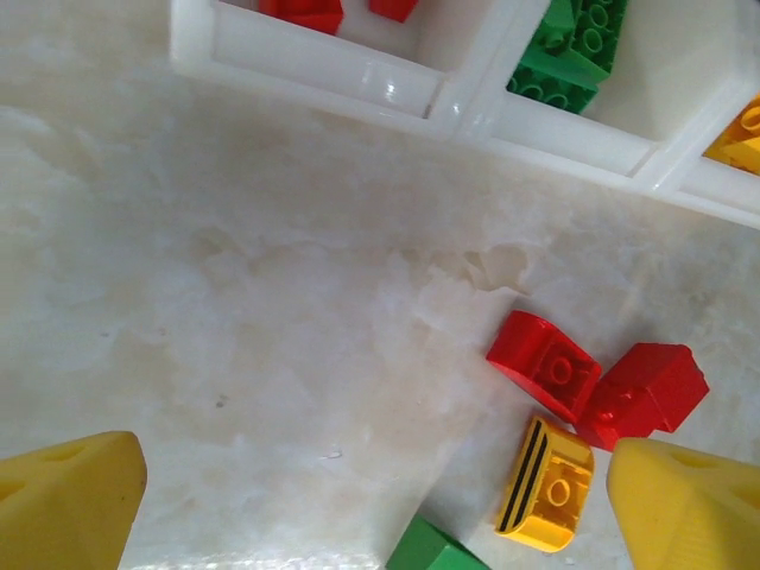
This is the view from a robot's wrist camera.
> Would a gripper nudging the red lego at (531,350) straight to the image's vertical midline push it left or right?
left
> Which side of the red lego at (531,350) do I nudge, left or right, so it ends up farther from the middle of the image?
left
